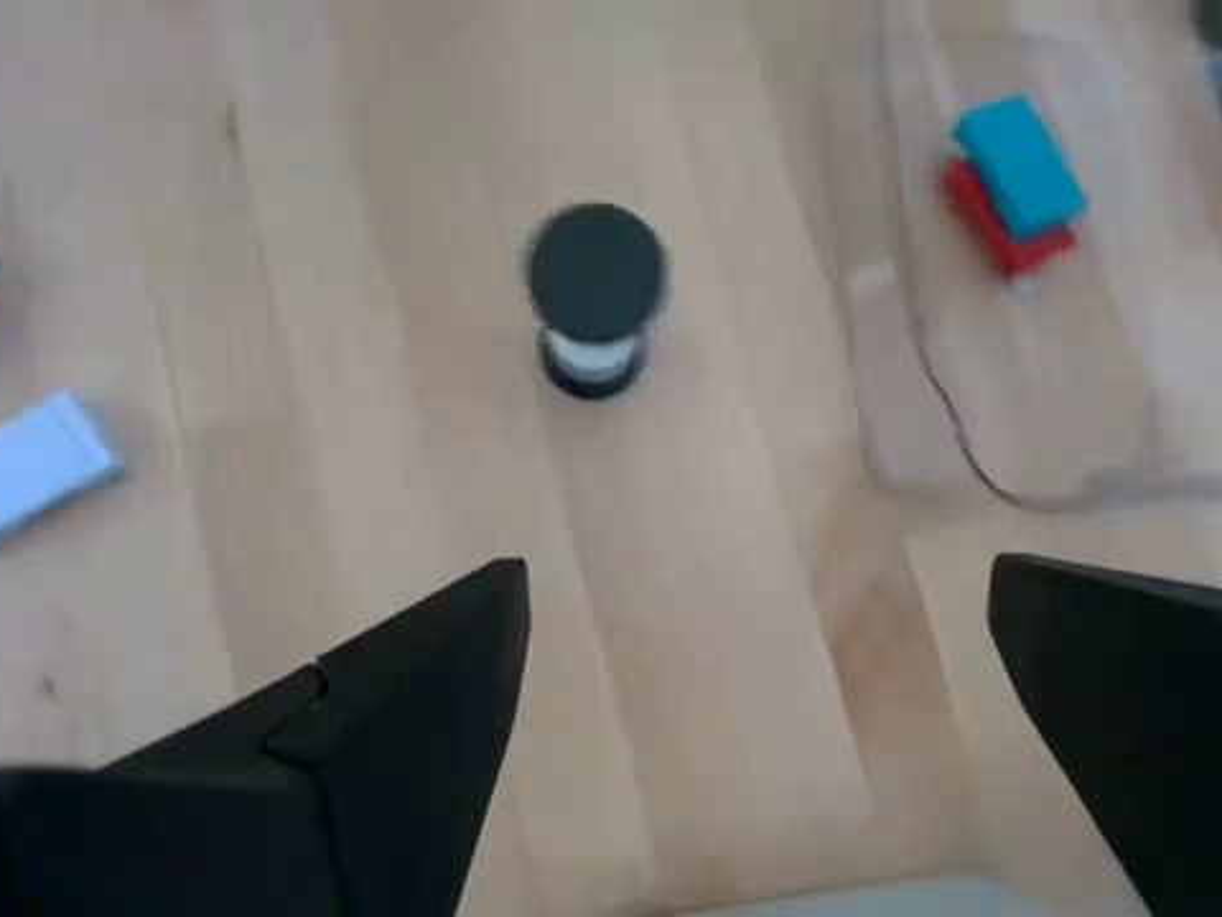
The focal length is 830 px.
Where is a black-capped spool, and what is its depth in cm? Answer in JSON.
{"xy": [596, 266], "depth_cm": 26.7}
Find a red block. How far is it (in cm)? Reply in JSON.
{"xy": [1019, 255], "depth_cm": 37.4}
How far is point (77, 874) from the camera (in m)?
0.039
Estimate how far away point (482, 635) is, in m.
0.089
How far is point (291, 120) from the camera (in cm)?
35.7
